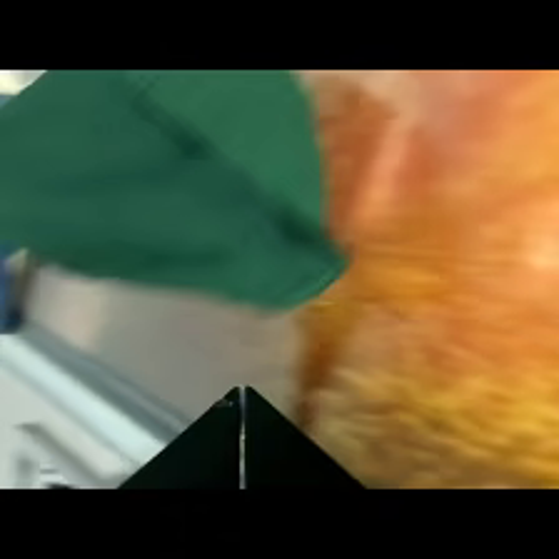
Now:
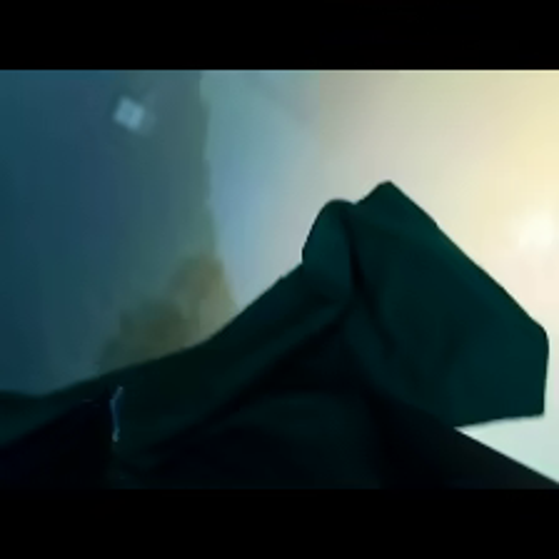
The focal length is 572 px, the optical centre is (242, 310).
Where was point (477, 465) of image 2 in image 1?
on the gripper
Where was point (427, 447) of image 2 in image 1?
on the gripper
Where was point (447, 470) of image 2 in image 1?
on the gripper
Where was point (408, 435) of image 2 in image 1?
on the gripper
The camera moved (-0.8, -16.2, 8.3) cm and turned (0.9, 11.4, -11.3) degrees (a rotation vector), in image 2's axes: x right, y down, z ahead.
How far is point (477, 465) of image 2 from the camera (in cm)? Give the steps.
Match in image 1: it moves with the camera, so can't triangulate
Estimated depth ≈ 13.5 cm
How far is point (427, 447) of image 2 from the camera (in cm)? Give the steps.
Match in image 1: it moves with the camera, so can't triangulate
Estimated depth ≈ 14.7 cm
